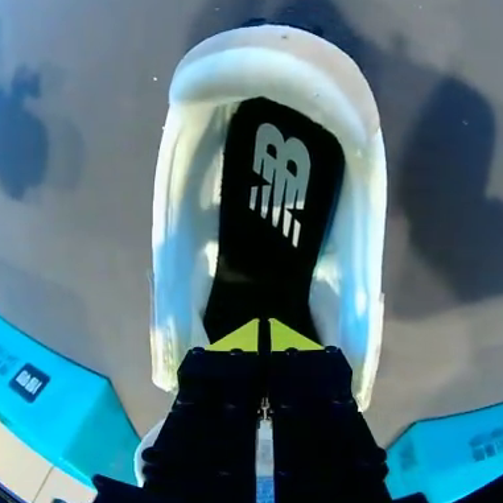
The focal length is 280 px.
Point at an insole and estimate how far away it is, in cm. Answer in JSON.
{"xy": [284, 160], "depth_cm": 12.7}
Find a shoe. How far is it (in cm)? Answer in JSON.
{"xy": [269, 181], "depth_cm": 13.3}
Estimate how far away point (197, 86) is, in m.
0.069
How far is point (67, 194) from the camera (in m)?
0.195
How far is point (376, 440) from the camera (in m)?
0.271
